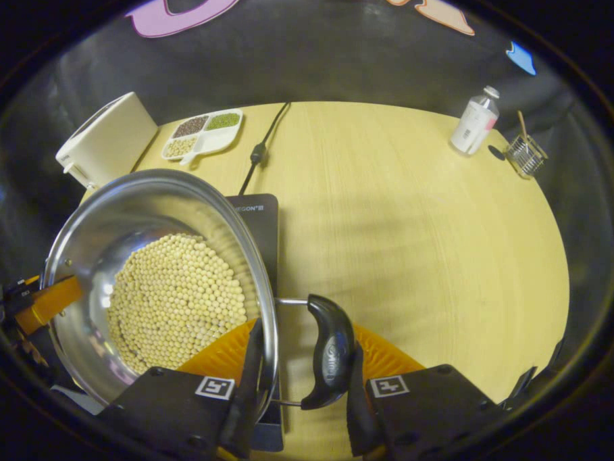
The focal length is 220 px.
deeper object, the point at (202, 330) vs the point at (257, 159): point at (257, 159)
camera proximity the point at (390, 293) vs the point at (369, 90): point at (390, 293)
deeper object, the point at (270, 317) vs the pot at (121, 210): pot at (121, 210)
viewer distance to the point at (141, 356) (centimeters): 14
